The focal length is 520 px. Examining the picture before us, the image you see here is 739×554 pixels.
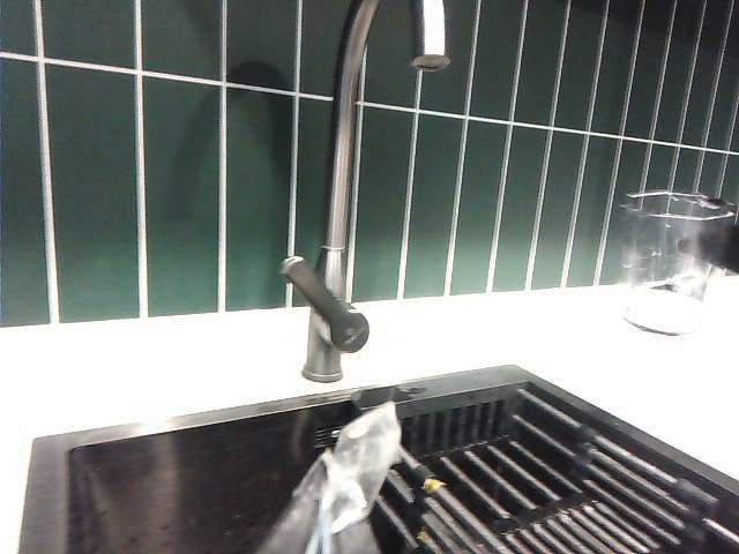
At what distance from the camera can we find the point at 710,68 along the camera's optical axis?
904mm

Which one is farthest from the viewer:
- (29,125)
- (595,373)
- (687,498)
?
(595,373)

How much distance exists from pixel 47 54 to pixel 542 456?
0.60 m

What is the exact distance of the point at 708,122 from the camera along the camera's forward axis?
933mm

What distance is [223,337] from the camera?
0.57 m

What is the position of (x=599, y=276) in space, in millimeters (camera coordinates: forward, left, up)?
(884, -370, 3)

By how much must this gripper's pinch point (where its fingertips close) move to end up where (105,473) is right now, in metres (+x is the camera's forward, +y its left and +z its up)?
(0.314, 0.203, -0.114)

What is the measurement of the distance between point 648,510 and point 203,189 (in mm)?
509

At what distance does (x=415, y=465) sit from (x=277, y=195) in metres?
0.32

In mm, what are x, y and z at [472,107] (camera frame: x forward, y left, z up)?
(681, -121, 221)

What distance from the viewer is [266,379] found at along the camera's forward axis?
55.2 cm

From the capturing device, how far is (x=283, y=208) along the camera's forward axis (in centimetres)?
58.3

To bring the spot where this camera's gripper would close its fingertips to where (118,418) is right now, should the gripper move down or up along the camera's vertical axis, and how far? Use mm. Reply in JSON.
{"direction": "down", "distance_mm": 82}

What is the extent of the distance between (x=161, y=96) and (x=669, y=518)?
583 mm

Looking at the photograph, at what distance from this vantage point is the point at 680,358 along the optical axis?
72.8cm

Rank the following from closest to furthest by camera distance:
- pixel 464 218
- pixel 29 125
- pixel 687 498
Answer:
pixel 687 498, pixel 29 125, pixel 464 218

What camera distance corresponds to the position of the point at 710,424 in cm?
53.7

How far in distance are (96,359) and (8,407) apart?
0.09 metres

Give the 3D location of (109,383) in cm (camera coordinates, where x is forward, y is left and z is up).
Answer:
(50.6, 25.9, -10.1)

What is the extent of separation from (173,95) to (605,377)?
572 mm

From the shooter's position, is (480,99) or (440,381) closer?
(440,381)

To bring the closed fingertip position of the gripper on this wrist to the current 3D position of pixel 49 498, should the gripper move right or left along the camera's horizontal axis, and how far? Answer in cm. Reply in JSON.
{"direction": "left", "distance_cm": 20.5}

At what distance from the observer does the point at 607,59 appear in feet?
2.56

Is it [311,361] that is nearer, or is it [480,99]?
[311,361]

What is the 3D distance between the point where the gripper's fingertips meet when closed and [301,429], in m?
0.41

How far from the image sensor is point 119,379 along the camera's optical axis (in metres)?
0.52

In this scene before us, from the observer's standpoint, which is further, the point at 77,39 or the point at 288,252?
the point at 288,252
